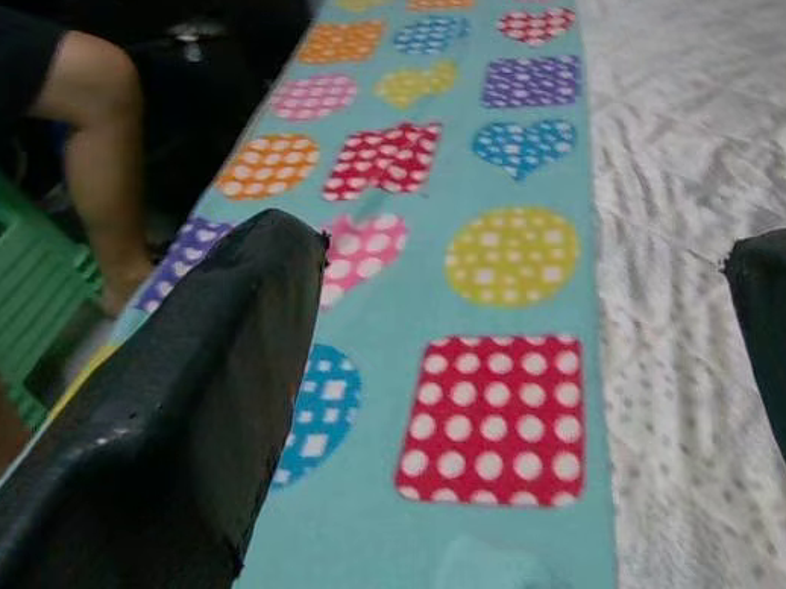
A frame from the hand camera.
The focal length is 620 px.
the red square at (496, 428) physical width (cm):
13.1
